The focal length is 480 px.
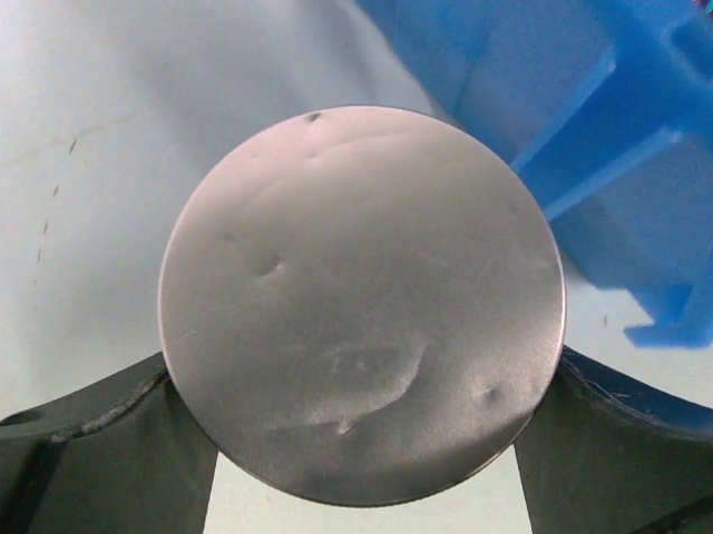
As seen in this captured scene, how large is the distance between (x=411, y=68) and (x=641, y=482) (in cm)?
17.8

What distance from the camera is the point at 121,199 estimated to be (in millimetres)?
195

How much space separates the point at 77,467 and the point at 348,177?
0.068 m

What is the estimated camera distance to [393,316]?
0.093m

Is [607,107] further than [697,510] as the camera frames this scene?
Yes

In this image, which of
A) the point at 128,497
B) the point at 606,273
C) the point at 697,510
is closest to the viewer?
the point at 697,510

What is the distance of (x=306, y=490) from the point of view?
8.6 cm

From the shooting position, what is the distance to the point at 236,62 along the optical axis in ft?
0.672

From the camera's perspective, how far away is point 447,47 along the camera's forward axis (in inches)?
6.41

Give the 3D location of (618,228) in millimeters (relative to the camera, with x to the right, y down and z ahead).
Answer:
(81, -12, 144)

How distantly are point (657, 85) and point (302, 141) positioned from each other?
72 mm

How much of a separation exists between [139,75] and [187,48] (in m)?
0.023

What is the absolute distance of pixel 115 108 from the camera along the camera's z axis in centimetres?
20.1

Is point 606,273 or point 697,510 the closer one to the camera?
point 697,510

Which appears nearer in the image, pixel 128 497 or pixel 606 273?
pixel 128 497

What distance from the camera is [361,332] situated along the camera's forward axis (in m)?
0.092

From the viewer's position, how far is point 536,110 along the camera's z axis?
0.441 feet

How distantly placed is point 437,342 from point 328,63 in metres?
0.155

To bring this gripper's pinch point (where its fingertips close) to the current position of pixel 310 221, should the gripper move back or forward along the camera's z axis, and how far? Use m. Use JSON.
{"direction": "back", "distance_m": 0.051}

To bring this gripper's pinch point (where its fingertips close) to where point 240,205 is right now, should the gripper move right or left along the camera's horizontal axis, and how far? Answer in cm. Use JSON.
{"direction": "left", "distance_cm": 2.8}

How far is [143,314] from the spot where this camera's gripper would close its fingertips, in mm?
94

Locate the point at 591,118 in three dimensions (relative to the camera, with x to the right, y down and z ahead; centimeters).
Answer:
(5.6, -3.5, 11.0)

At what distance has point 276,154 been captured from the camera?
10.2 centimetres

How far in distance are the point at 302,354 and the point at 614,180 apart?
98mm

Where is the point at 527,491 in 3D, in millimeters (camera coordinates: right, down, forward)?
(43, 57, 119)

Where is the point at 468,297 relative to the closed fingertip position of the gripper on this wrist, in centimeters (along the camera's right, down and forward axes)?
(1.7, -1.2, -5.6)

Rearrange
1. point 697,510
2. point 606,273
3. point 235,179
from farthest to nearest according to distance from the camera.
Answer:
point 606,273 → point 235,179 → point 697,510
